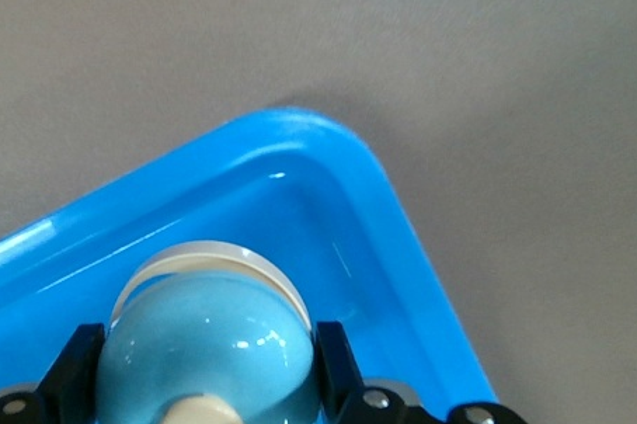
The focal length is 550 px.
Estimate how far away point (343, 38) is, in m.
0.21
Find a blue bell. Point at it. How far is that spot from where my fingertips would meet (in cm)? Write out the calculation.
Where the fingertips would meet: at (208, 346), depth ~ 16.4 cm
Blue bell: at (208, 357), depth ~ 12.2 cm
Forward = object depth - fingertip depth = 12.2 - 16.4 = -4.2 cm
Right of the fingertips ~ 0.3 cm
Down from the fingertips ~ -1.3 cm
Total distance = sqrt(forward**2 + right**2 + down**2) = sqrt((-4.2)**2 + 0.3**2 + (-1.3)**2) = 4.4 cm
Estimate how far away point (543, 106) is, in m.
0.21
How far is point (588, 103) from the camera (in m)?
0.21
